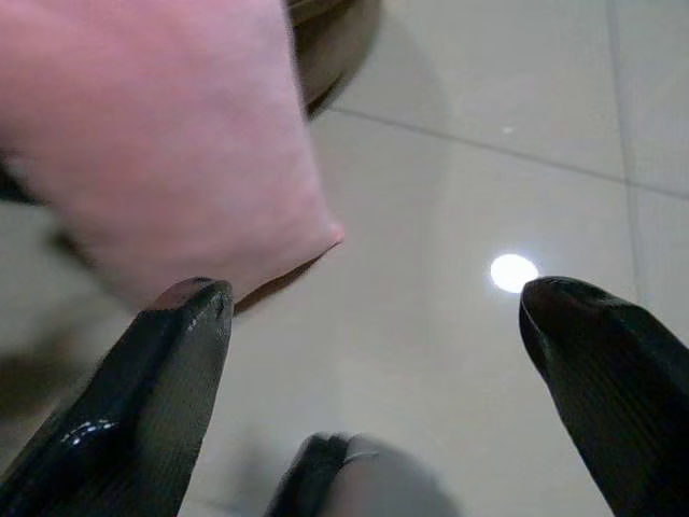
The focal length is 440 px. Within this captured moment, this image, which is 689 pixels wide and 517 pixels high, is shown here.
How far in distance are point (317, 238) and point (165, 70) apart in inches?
10.00

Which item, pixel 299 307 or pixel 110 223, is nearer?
pixel 110 223

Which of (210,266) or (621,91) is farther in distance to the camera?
(621,91)

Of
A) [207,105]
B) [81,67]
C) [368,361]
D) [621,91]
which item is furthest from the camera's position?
[621,91]

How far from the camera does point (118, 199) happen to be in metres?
0.310

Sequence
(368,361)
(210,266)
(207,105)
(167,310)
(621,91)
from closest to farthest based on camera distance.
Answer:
(167,310) → (207,105) → (210,266) → (368,361) → (621,91)

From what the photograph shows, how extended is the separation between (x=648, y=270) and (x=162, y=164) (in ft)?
2.093

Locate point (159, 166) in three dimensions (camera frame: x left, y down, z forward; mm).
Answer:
(128, -61, 308)

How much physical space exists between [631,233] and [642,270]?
67 mm

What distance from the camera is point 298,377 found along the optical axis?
0.491 meters

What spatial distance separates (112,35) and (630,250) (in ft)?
2.212

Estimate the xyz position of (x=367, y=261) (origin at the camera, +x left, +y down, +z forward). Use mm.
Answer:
(-34, 11, 576)

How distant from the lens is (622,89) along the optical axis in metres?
0.809

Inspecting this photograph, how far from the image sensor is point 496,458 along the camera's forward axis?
468 millimetres

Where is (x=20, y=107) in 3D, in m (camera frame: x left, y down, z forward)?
(0.190, -0.087, 0.260)

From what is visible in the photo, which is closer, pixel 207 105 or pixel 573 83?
pixel 207 105

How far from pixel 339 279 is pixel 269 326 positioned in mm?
106

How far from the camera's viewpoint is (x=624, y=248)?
0.625 metres

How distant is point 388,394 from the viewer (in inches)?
19.35

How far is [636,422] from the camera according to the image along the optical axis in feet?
0.217

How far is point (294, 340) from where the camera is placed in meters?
0.513

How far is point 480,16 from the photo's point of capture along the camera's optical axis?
0.883 m

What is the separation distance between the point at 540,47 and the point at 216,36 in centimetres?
77.3
